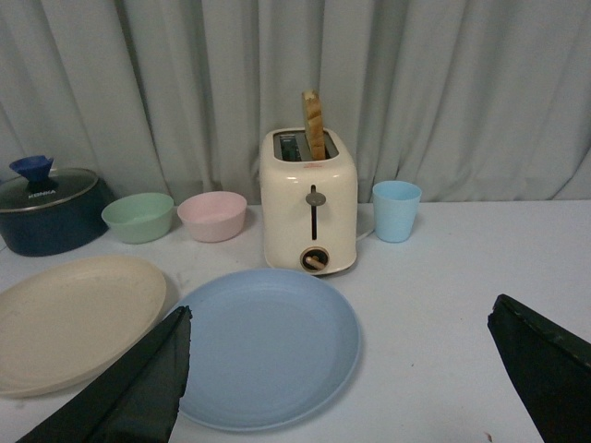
(1) what in-plane offset gets the end effector aligned with the light blue plate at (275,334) in the wrist cam view
Roughly is fine. Spell it out.
Solution: three centimetres left / twenty-six centimetres down
(2) would 10 centimetres of forward travel leave the gripper short of the light blue plate
Solution: yes
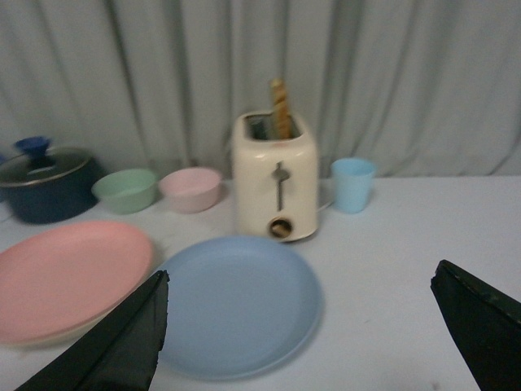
(3) what in-plane offset gets the end effector aligned with the light blue plate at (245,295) in the wrist cam view
Roughly is fine. Spell it out.
Solution: three centimetres left / twenty-six centimetres down
(4) would 10 centimetres of forward travel leave the gripper short of the light blue plate
Solution: yes
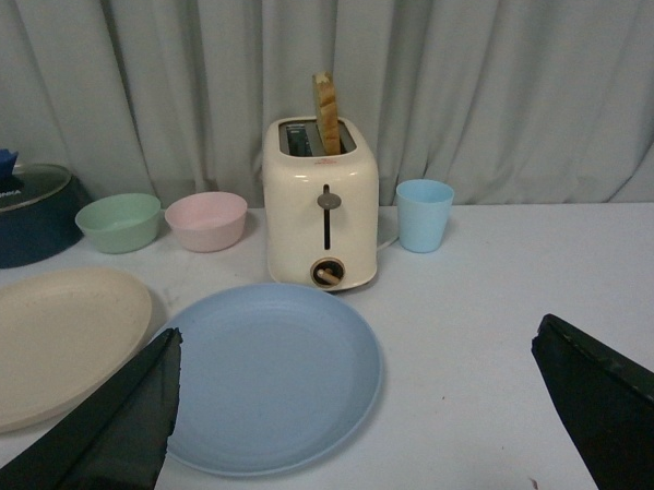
(5) what in-plane offset gets the end effector aligned with the light blue plate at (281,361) in the wrist cam view
Roughly is fine. Spell it out.
Solution: three centimetres left / twenty-six centimetres down
(6) would 10 centimetres of forward travel leave the gripper short of the light blue plate
Solution: yes
